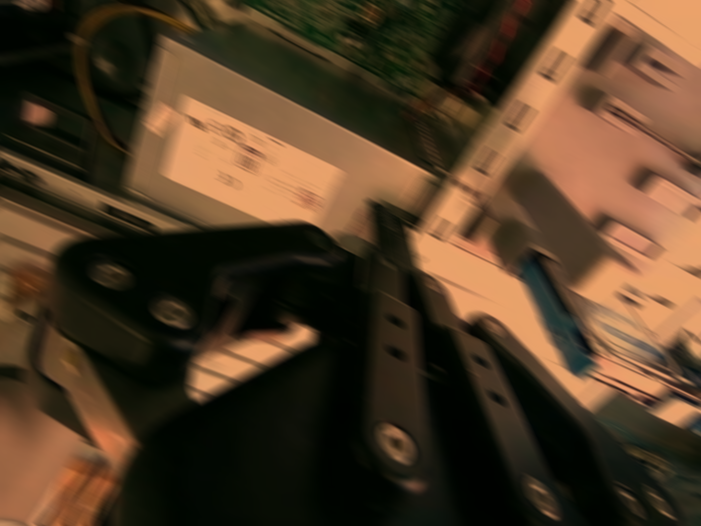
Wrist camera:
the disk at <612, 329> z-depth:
0.304 m
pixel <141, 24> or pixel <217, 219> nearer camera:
Pixel <217, 219>
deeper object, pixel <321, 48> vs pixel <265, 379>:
Pixel <321, 48>
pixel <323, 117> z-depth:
0.195 m
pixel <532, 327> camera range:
0.455 m
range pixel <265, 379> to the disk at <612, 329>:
0.306 m
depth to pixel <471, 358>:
0.092 m
